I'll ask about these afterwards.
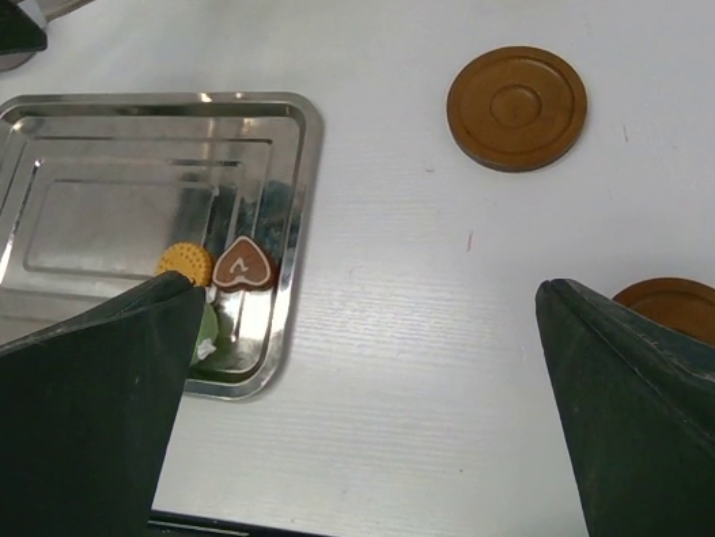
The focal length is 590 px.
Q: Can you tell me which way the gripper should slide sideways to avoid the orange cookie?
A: right
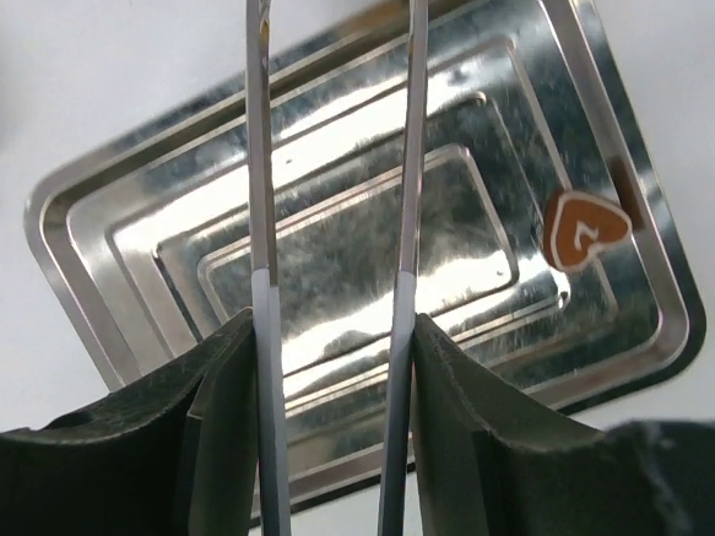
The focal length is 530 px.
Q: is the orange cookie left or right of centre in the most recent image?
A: right
